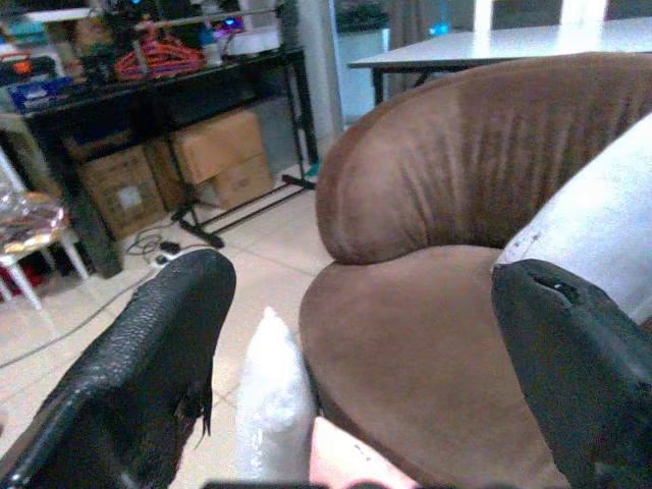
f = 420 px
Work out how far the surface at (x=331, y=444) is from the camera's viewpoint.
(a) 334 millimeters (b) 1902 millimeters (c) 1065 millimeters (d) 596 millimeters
d
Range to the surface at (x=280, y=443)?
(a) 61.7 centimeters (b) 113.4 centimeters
a
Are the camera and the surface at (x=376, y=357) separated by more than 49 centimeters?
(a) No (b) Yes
b
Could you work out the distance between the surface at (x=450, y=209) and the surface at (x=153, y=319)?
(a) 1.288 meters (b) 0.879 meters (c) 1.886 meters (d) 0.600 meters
b
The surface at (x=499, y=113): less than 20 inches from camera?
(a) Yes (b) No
b
